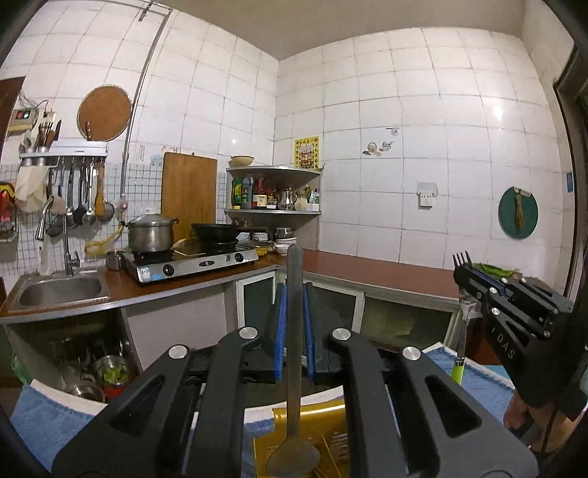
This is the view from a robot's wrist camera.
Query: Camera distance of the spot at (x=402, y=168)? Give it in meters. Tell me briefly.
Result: In this image, the depth of the spot at (x=402, y=168) is roughly 1.398 meters.
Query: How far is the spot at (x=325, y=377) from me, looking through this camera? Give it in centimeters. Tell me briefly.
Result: In this image, the depth of the spot at (x=325, y=377) is roughly 6.5 centimeters.
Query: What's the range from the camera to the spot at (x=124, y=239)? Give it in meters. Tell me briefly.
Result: The estimated depth of the spot at (x=124, y=239) from the camera is 1.063 meters.
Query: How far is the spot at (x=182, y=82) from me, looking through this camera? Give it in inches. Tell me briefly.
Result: From the lens, the spot at (x=182, y=82) is about 47.2 inches away.
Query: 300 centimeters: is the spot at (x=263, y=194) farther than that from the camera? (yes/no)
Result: No.
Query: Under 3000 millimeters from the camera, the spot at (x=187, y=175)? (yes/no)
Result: Yes.
